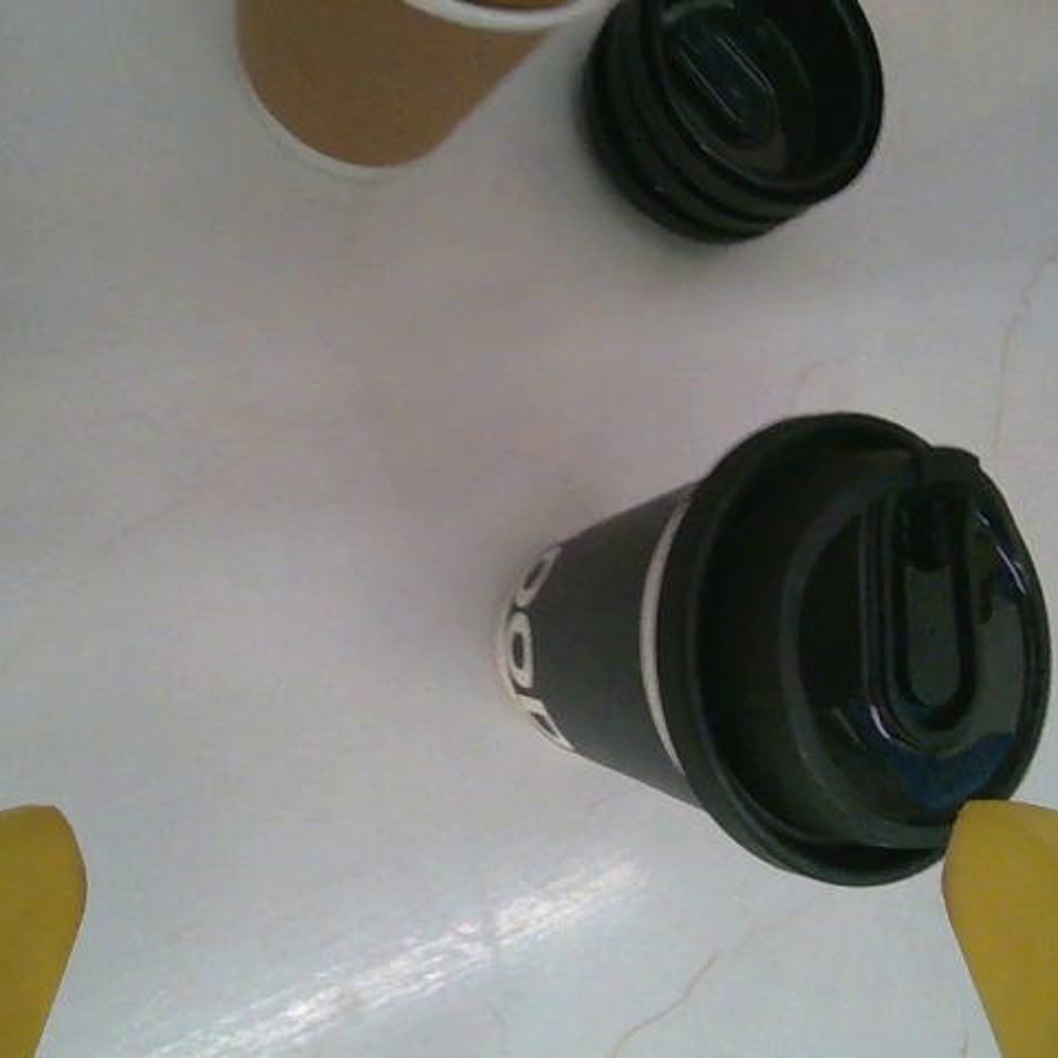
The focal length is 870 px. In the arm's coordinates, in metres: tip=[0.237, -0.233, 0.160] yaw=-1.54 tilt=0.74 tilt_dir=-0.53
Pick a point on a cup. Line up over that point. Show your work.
Cup: at (796, 644)
Where the gripper would land: (265, 748)
Error right in the image ≈ 0.063 m
Error up in the image ≈ 0.022 m
Image right, in the arm's axes = (cos(yaw), sin(yaw)) = (cos(-1.54), sin(-1.54)) = (0.031, -1.000)
Image up, in the arm's axes = (-sin(yaw), cos(yaw)) = (1.000, 0.031)
Move = error right · image right + error up · image up = 0.063 · (0.031, -1.000) + 0.022 · (1.000, 0.031) = (0.024, -0.062) m
Target = tip + move = (0.237, -0.233) + (0.024, -0.062) = (0.261, -0.295) m
Distance to move = √(0.024² + (-0.062)²) = 0.066 m
Lined up already (within 0.02 m)? 0.066 ≥ 0.02, so no
